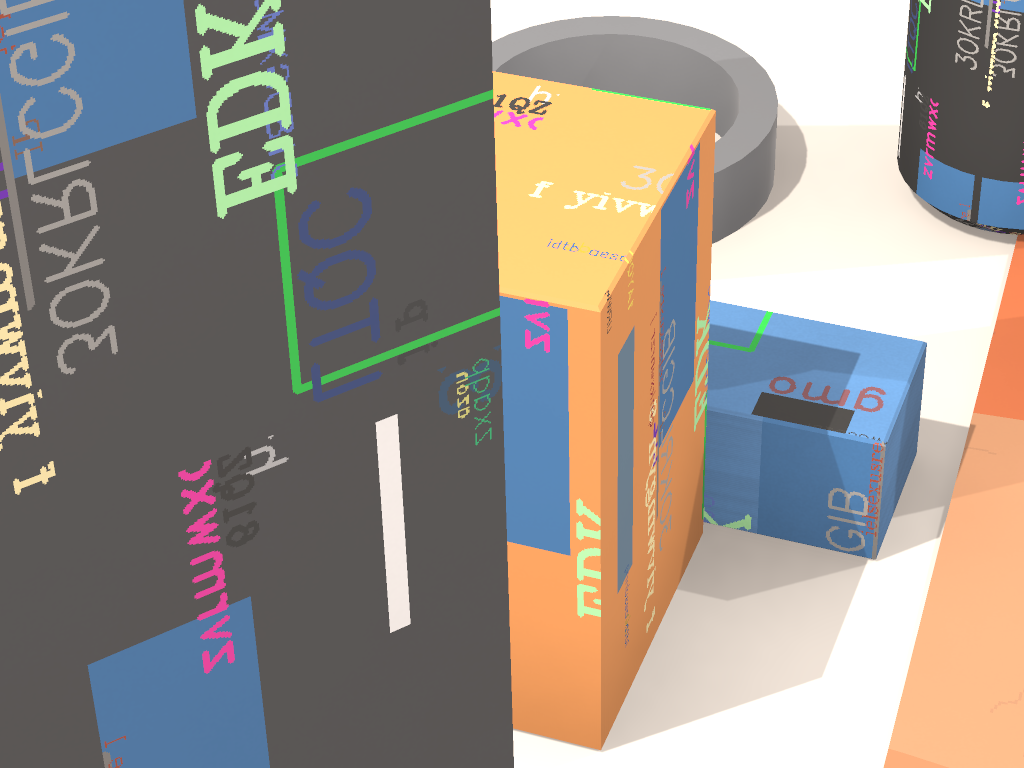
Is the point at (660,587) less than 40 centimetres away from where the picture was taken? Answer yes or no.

no

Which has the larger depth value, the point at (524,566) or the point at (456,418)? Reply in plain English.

Checking the point at (524,566) against the point at (456,418), the farther from the camera turns out to be the point at (524,566).

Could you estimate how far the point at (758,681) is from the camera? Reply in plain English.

From the lens, the point at (758,681) is about 60.1 centimetres away.

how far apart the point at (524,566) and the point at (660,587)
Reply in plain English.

The point at (524,566) and the point at (660,587) are 6.0 centimetres apart.

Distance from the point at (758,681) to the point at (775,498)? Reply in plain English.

The actual distance between the point at (775,498) and the point at (758,681) is close to 5.2 centimetres.

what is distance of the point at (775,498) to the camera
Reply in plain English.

The distance from the camera to the point at (775,498) comes out to 63.2 centimetres.

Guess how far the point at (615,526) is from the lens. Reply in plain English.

The estimated depth of the point at (615,526) from the camera is 55.5 centimetres.

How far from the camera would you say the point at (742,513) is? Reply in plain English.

The estimated depth of the point at (742,513) from the camera is 63.8 centimetres.

